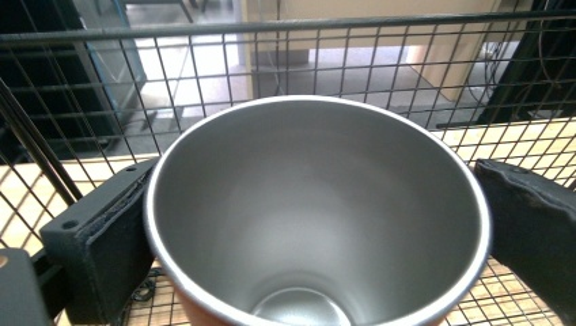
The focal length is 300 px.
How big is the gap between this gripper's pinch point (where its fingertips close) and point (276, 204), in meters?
0.023

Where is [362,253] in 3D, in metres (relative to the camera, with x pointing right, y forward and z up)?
(0.029, 0.117, -0.036)

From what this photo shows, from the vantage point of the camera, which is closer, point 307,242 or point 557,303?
point 557,303

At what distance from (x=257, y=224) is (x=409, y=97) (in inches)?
73.43

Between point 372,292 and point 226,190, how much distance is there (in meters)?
0.066

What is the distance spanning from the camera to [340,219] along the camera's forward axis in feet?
0.373

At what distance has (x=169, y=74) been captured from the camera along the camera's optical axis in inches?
74.39

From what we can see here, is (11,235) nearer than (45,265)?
No

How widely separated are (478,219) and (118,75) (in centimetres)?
164.2

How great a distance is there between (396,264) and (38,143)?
0.513 ft

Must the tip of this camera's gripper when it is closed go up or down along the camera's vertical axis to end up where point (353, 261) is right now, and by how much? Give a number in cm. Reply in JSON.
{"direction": "down", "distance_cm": 3.8}

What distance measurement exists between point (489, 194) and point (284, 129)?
0.063 metres

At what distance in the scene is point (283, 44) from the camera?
1.366m

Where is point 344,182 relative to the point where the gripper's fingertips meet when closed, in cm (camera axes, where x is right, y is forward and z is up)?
(1.2, 0.2, -0.6)

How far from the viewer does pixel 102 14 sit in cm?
124.2

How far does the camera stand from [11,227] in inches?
9.32

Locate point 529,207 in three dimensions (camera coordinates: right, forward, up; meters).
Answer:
(0.053, 0.064, -0.010)

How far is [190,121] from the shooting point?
59.98 inches

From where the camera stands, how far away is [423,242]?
0.090 meters

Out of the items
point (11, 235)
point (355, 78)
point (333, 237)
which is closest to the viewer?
point (333, 237)

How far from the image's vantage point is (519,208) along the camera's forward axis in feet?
0.216

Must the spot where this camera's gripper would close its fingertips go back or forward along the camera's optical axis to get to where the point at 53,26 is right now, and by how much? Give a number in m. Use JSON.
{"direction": "forward", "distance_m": 0.809}

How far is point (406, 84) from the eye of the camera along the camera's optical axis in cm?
189.7

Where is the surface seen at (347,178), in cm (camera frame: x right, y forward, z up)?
(2.3, 11.4, -0.6)

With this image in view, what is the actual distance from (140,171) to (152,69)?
6.982 feet

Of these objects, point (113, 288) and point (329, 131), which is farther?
point (329, 131)

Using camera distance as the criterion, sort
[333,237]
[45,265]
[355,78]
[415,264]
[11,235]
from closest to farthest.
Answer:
1. [45,265]
2. [415,264]
3. [333,237]
4. [11,235]
5. [355,78]
